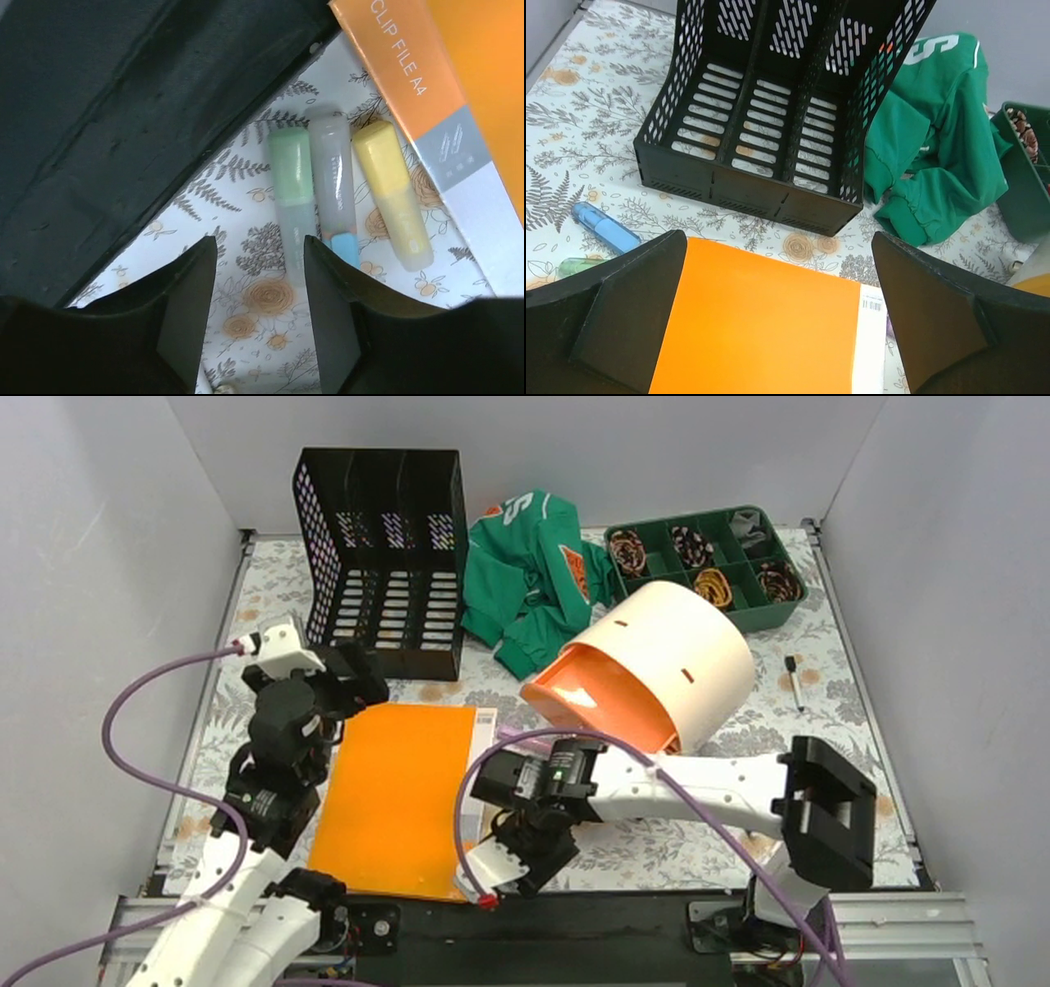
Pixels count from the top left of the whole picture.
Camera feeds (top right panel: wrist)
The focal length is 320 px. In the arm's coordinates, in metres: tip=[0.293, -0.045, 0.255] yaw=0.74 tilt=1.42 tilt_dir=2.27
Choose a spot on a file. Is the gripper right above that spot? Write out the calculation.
File: at (763, 329)
Going straight down, the gripper lands at: (718, 323)
Gap right in the image: about 0.047 m
Gap up in the image: about -0.004 m
Image right, in the arm's axes = (cos(yaw), sin(yaw)) = (cos(0.74), sin(0.74)) = (0.738, 0.674)
Image up, in the arm's axes = (-sin(yaw), cos(yaw)) = (-0.674, 0.738)
Move = gap right * image right + gap up * image up = 0.047 * (0.738, 0.674) + (-0.004) * (-0.674, 0.738) = (0.037, 0.029) m
Goal = tip + move = (0.293, -0.045) + (0.037, 0.029) = (0.330, -0.016) m
Distance to move = sqrt(0.037^2 + 0.029^2) = 0.047 m
Lined up (within 0.02 m)? 0.047 >= 0.02, so no
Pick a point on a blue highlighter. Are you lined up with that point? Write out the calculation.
Blue highlighter: at (604, 229)
Going straight down, the gripper lands at: (718, 323)
Gap right in the image: about -0.133 m
Gap up in the image: about 0.087 m
Image right, in the arm's axes = (cos(yaw), sin(yaw)) = (cos(0.74), sin(0.74)) = (0.738, 0.674)
Image up, in the arm's axes = (-sin(yaw), cos(yaw)) = (-0.674, 0.738)
Move = gap right * image right + gap up * image up = -0.133 * (0.738, 0.674) + 0.087 * (-0.674, 0.738) = (-0.157, -0.025) m
Goal = tip + move = (0.293, -0.045) + (-0.157, -0.025) = (0.136, -0.070) m
Distance to move = sqrt((-0.157)^2 + (-0.025)^2) = 0.159 m
Lined up (within 0.02 m)? 0.159 >= 0.02, so no
